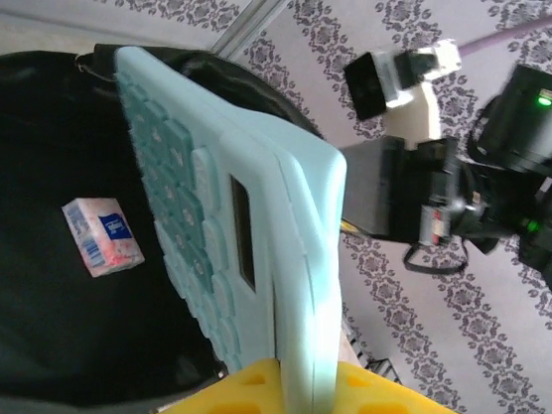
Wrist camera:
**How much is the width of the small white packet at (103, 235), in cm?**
5.0

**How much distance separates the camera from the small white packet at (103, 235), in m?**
0.375

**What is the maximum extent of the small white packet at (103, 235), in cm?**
7.7

